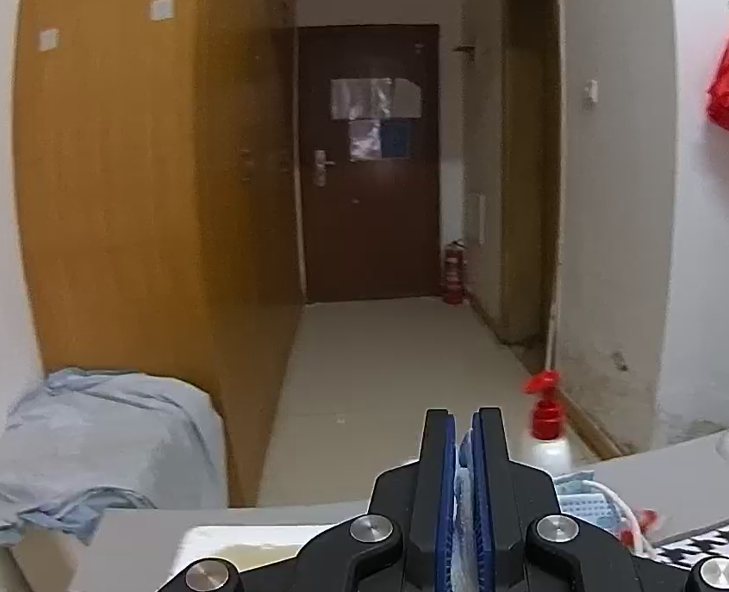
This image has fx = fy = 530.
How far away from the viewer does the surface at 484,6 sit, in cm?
Roughly 291.9 cm
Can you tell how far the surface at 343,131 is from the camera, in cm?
Roughly 373.2 cm
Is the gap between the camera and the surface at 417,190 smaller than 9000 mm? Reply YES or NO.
YES
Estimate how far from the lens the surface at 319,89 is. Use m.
Roughly 3.646 m
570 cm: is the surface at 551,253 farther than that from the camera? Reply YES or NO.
NO
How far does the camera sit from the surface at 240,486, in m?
Roughly 1.547 m
